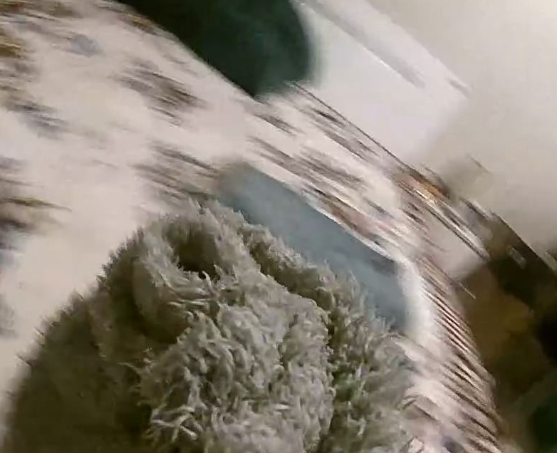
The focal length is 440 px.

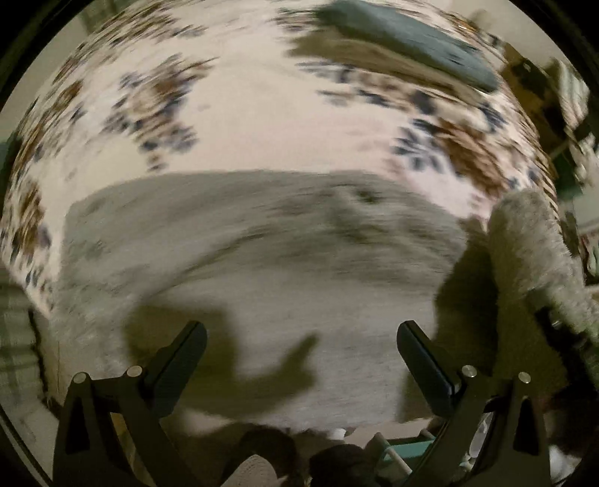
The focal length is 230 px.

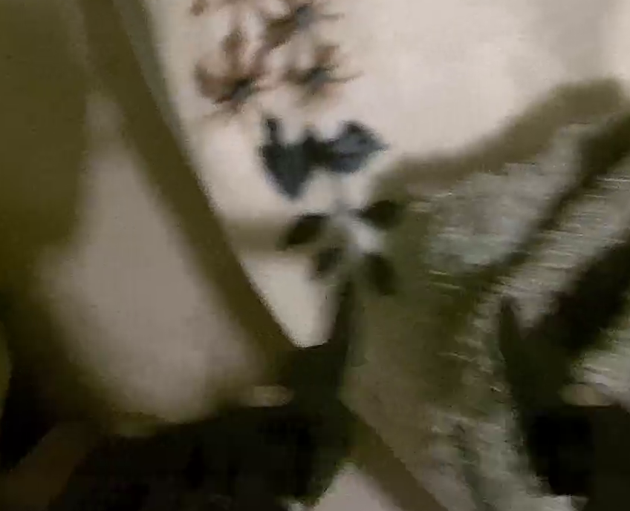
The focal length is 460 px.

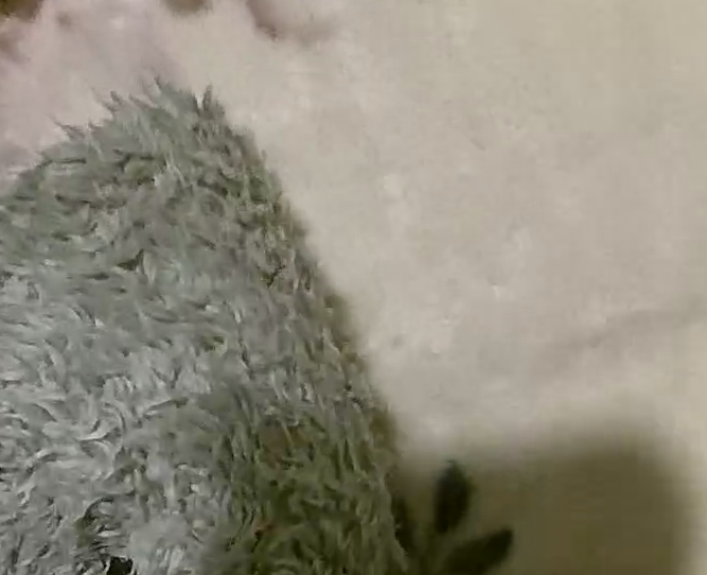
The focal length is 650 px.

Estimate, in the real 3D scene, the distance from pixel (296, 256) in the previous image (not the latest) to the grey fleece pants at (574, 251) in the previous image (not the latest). approximately 0.12m
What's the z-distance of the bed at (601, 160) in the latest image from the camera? approximately 0.12m
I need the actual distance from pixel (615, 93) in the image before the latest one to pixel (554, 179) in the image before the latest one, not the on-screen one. approximately 0.06m
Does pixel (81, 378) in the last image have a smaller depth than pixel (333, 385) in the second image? yep
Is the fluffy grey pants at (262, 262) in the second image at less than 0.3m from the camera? yep
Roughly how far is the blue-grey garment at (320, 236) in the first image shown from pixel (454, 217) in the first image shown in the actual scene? approximately 1.53m
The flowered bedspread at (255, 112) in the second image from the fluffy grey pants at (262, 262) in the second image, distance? approximately 0.18m
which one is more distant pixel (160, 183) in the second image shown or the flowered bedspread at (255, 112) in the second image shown the flowered bedspread at (255, 112) in the second image shown
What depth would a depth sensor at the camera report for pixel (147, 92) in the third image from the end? approximately 0.22m
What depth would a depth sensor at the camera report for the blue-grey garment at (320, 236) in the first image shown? approximately 0.63m
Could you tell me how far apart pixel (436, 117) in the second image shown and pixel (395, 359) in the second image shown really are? approximately 0.34m
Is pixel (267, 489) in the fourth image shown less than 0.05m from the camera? nope
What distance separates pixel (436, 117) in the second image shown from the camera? approximately 0.26m
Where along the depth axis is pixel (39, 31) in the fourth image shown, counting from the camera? approximately 0.17m
